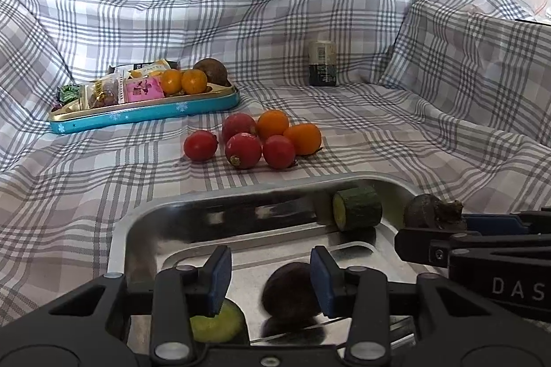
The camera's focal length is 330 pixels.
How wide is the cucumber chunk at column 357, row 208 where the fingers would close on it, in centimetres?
4.1 cm

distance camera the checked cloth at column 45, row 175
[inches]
11.9 in

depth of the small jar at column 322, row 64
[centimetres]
61.7 cm

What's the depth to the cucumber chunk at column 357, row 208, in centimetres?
26.2 cm

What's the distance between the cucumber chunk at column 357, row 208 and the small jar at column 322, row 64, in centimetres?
43.3 cm

